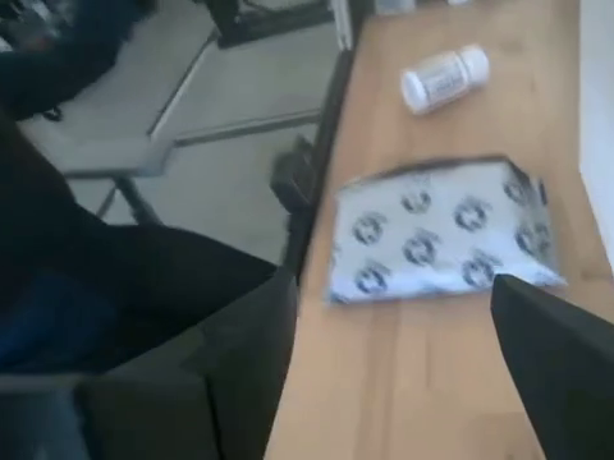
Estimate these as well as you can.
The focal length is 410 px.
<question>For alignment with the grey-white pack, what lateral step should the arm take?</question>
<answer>The left/right displacement of the grey-white pack relative to the tool tip is 0.058 metres right.</answer>
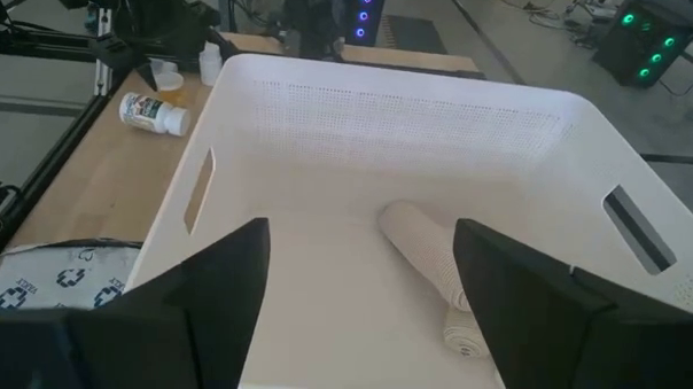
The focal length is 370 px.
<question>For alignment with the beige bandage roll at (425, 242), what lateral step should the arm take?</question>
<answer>The left/right displacement of the beige bandage roll at (425, 242) relative to the tool tip is 0.115 metres right.</answer>
